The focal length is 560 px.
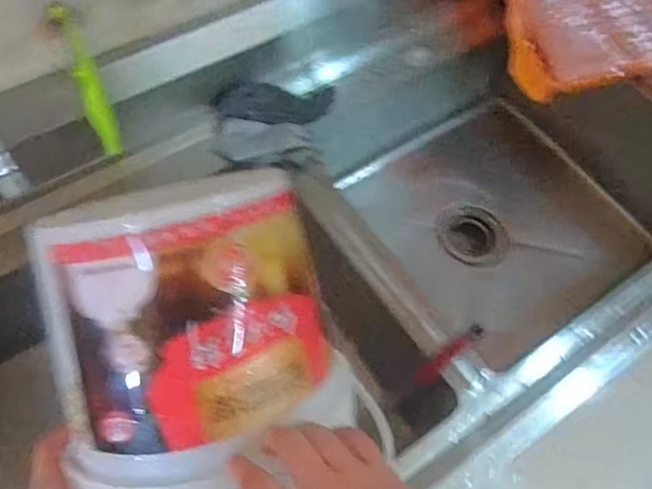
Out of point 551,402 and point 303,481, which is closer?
point 303,481

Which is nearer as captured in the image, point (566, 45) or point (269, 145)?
point (269, 145)

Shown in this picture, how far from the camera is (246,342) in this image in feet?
1.238

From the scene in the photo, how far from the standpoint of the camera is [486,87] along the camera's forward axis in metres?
1.007

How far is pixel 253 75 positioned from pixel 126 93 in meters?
0.193

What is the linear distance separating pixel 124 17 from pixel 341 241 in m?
0.356

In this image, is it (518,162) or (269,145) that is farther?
(518,162)

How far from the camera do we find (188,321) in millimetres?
360

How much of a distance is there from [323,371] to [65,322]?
0.194 metres

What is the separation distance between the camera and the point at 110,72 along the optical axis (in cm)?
62.5

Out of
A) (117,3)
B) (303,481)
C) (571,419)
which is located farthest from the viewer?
(571,419)

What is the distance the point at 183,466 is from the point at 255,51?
1.840ft

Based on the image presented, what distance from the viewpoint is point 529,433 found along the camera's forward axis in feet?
1.984

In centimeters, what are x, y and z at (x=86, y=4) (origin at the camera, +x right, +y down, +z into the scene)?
(-25.1, -25.2, 56.7)

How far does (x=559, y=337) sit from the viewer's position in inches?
26.63

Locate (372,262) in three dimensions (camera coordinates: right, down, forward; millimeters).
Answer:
(55, 22, 678)

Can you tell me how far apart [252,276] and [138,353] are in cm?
9.1

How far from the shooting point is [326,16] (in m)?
0.785

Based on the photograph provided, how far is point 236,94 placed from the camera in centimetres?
73.2

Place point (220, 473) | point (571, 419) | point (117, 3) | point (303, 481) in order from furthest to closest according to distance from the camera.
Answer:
1. point (571, 419)
2. point (117, 3)
3. point (220, 473)
4. point (303, 481)

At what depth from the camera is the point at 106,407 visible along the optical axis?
374 millimetres

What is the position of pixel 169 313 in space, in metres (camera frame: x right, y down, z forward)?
(-0.102, 0.045, 0.356)

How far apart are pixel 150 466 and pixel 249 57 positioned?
55.3 centimetres
